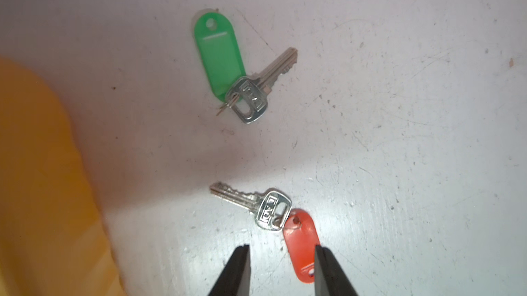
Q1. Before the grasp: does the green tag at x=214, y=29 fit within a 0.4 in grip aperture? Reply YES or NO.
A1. NO.

